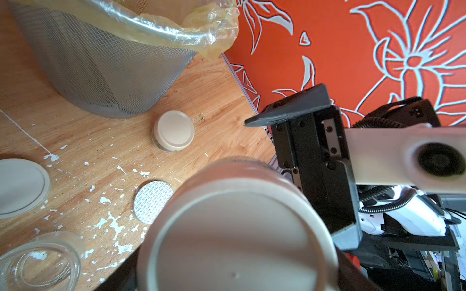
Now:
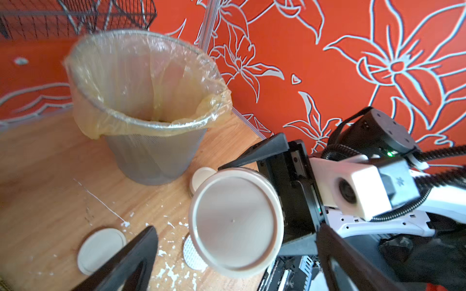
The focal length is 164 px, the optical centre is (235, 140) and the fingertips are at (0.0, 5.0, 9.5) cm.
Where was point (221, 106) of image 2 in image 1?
[224, 26]
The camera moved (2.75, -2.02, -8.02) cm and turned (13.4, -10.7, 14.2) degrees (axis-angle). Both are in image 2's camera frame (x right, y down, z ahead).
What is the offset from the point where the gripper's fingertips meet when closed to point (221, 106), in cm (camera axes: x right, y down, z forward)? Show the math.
In image 1: (224, 26)
Lens distortion: small, but non-square pixels can throw off triangulation
Depth ≈ 32.3 cm
Right of the camera ≈ -2.7 cm
Down from the camera ≈ -6.5 cm
From the fingertips = (right, down, depth) - fingertips = (-2.7, -6.5, 32.3) - (0.0, 5.0, 9.5) = (-2.7, -11.5, 22.8) cm
Would the fingertips close on that exact spot? no
